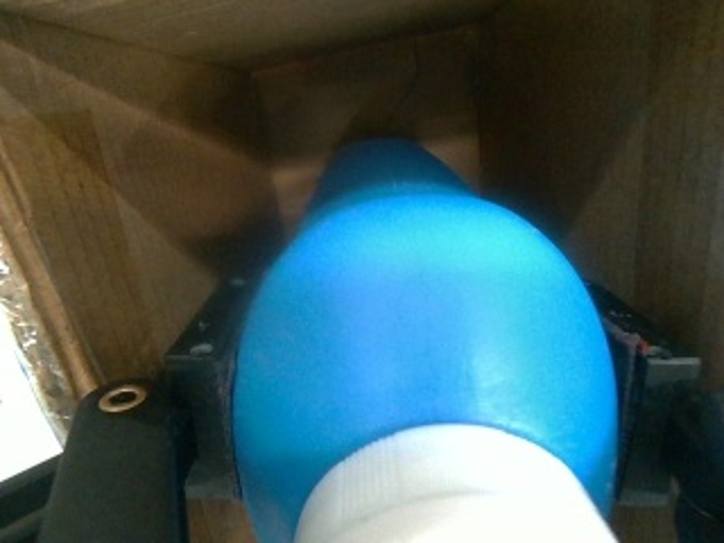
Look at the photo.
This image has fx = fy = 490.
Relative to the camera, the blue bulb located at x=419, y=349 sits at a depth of 6 cm.
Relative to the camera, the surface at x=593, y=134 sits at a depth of 11 cm.
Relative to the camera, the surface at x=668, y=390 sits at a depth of 7 cm.
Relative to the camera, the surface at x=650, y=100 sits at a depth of 9 cm.
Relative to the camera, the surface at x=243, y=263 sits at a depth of 16 cm.
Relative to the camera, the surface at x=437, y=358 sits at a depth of 6 cm.
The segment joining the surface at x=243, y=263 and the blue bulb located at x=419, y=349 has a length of 11 cm.
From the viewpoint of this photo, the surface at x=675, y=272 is 9 cm away.
